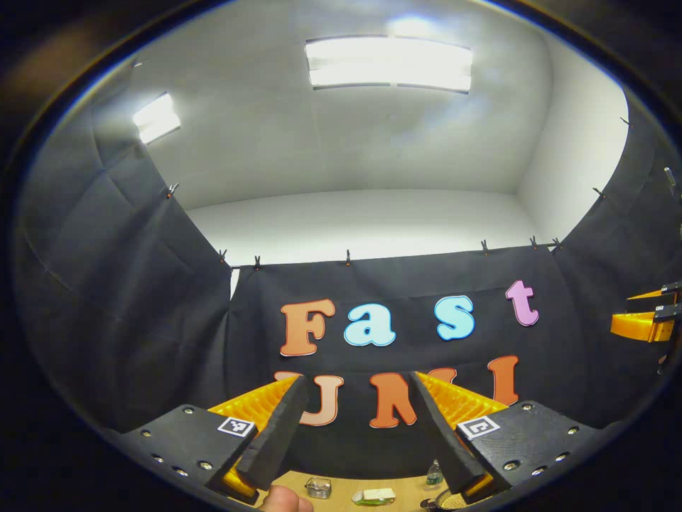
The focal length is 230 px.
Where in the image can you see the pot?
[452, 502]

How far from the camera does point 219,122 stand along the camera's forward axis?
174.3 centimetres

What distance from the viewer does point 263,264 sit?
127.9cm

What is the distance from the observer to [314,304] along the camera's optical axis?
105.4 centimetres

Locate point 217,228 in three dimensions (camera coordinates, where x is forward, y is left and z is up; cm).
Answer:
(252.7, 156.2, 39.1)

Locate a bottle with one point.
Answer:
[433,473]

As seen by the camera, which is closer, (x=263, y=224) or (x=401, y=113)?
(x=401, y=113)

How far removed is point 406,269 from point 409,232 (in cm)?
114.2

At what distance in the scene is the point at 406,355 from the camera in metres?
0.813

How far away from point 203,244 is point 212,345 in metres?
0.567

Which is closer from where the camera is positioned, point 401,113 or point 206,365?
point 206,365

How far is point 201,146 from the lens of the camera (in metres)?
1.970

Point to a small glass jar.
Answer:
[317,487]

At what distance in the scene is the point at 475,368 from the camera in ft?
2.259

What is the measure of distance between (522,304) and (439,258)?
53.9 cm

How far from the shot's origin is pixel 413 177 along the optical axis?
2.338 metres

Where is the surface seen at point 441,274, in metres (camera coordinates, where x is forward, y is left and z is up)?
(1.057, -0.508, -0.104)

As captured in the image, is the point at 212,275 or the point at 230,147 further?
the point at 230,147

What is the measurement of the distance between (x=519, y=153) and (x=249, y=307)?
2948 mm

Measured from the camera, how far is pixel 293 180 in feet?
8.264
